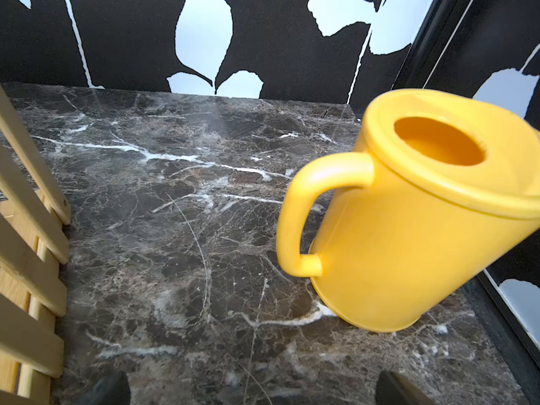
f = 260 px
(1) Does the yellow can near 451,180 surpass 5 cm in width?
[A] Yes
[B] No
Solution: [A] Yes
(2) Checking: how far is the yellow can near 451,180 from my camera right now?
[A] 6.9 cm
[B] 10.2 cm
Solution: [B] 10.2 cm
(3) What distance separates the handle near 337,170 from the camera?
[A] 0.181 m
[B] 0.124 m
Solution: [B] 0.124 m
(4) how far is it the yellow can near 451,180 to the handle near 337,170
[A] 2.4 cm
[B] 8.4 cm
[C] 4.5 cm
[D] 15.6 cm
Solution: [C] 4.5 cm
